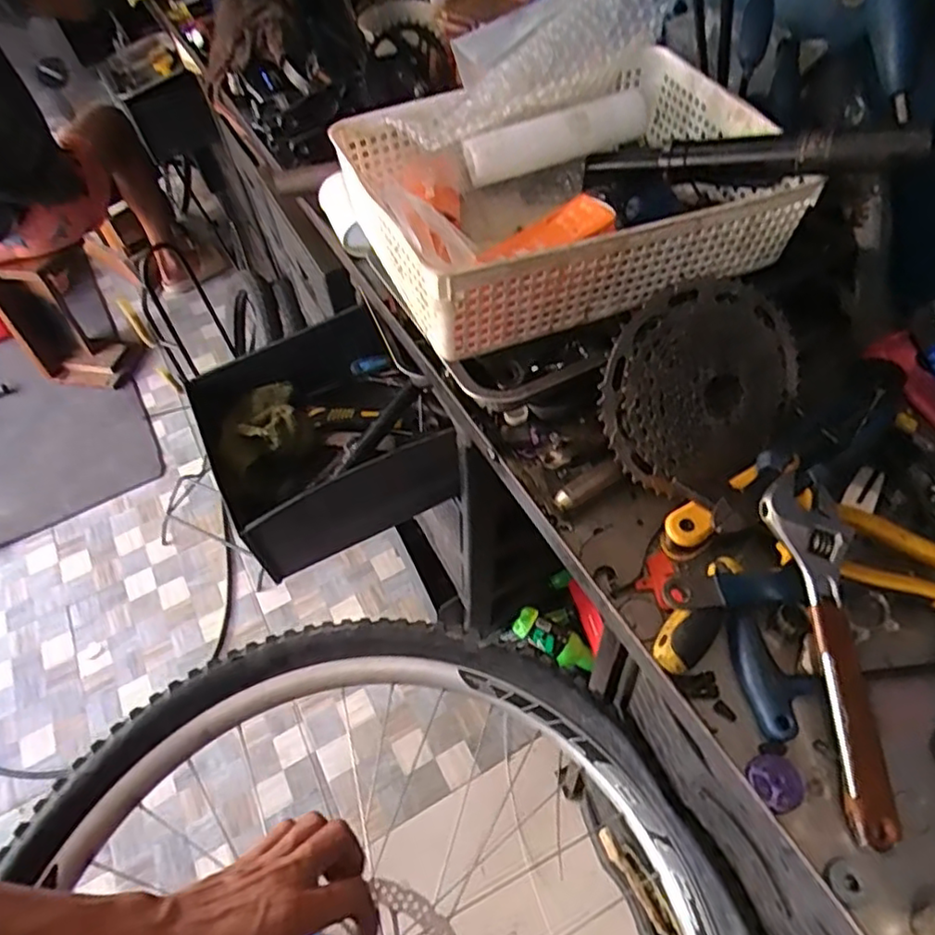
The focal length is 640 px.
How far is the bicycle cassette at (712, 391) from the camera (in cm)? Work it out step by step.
Edge pixels: (706, 278), (705, 503)
Physical size ≈ 18.0 cm
Apparent size = √((706 - 705)² + (503 - 278)²) = 225 px
Depth = focal length · physical size / apparent size = 640 · 18.0 / 225 = 51.2 cm
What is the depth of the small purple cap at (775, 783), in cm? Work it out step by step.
Edge pixels: (757, 754), (796, 809)
Physical size ≈ 4.4 cm
Apparent size = √((796 - 757)² + (809 - 754)²) = 67 px
Depth = focal length · physical size / apparent size = 640 · 4.4 / 67 = 42.0 cm
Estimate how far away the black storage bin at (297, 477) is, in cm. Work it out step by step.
Edge pixels: (235, 527), (451, 424)
Physical size ≈ 33.0 cm
Apparent size = √((451 - 235)² + (527 - 424)²) = 239 px
Depth = focal length · physical size / apparent size = 640 · 33.0 / 239 = 88.4 cm
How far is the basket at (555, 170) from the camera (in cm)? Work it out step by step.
Edge pixels: (375, 250), (780, 129)
Physical size ≈ 34.7 cm
Apparent size = √((780 - 375)² + (250 - 129)²) = 423 px
Depth = focal length · physical size / apparent size = 640 · 34.7 / 423 = 52.5 cm
